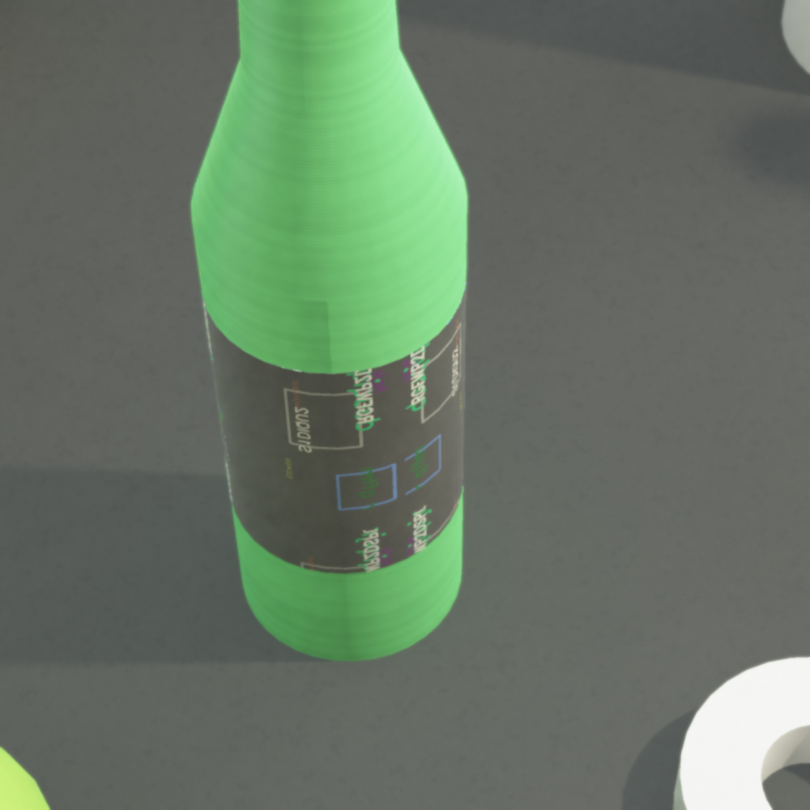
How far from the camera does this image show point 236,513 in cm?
47.5

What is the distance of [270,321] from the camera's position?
0.399m

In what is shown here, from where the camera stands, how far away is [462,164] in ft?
2.029

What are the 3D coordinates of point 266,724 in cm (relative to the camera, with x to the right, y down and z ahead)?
(-3.5, 8.2, 48.3)

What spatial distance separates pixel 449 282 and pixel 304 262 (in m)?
0.037

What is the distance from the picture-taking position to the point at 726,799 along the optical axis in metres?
0.447

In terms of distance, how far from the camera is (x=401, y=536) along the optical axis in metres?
0.459

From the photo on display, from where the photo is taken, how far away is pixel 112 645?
1.639ft

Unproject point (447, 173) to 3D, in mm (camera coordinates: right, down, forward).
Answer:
(9, -49, 398)

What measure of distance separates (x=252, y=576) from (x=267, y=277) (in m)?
0.122

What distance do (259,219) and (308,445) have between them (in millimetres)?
64

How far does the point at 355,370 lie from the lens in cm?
40.7

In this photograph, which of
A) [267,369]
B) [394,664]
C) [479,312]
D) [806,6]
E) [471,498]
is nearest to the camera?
[267,369]

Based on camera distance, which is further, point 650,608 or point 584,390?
point 584,390

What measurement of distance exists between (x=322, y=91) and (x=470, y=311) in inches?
8.49

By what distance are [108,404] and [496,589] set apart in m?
0.130

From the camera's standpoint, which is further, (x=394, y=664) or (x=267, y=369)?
(x=394, y=664)

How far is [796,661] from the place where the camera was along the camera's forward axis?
1.545ft

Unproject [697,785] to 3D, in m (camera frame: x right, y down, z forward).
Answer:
(0.070, 0.091, 0.449)

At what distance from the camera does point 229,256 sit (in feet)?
1.291

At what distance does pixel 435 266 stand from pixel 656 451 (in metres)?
0.162

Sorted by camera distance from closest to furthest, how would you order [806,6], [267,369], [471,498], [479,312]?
[267,369] → [471,498] → [479,312] → [806,6]

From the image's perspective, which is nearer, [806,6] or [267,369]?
[267,369]
